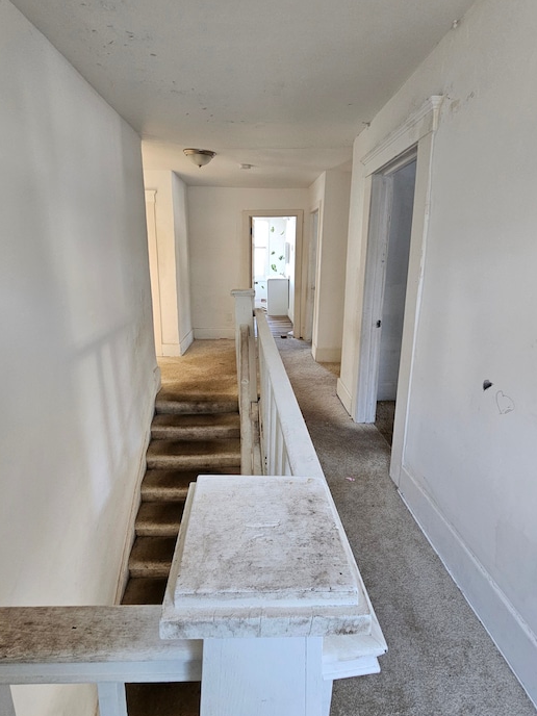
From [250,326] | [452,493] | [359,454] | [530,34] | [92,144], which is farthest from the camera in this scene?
[250,326]

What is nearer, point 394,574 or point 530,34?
point 530,34

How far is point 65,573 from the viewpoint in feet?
5.47

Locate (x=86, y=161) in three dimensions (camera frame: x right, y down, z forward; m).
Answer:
(-0.96, -1.05, 1.95)

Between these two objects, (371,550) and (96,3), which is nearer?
(96,3)

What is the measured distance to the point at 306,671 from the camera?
18.7 inches

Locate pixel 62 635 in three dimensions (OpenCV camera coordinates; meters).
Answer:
(-0.25, 0.34, 0.48)

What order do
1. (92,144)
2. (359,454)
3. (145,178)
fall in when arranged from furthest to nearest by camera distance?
(145,178) → (359,454) → (92,144)

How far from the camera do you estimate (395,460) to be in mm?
2340

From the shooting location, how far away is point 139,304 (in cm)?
309

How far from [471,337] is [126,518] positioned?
2523 mm

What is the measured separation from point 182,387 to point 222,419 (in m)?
0.55

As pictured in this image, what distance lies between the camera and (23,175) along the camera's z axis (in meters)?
1.33

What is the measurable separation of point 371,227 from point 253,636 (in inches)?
111

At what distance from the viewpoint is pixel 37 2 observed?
1277 millimetres

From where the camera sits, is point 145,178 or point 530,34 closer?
point 530,34

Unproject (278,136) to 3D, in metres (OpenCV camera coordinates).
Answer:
(0.08, -1.77, 2.94)

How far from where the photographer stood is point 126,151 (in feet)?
8.82

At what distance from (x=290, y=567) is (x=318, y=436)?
2.58 meters

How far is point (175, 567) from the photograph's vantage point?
17.3 inches

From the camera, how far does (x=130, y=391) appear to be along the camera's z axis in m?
2.77

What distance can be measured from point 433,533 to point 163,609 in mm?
1780

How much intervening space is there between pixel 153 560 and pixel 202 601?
2.78m
